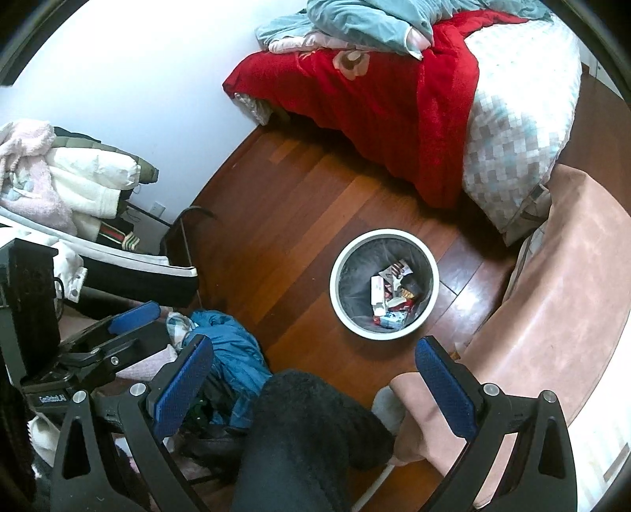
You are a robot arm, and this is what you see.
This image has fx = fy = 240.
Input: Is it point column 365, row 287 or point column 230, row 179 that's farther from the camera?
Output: Of point column 365, row 287 and point column 230, row 179, the camera is farther from point column 230, row 179.
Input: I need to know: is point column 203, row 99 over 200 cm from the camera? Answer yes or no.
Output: No
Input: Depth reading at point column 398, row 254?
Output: The distance from the camera to point column 398, row 254 is 60.2 cm.
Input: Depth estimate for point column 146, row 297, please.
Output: The camera is separated from point column 146, row 297 by 69.6 cm.
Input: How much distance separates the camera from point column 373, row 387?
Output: From where the picture was taken, point column 373, row 387 is about 69.1 cm away.
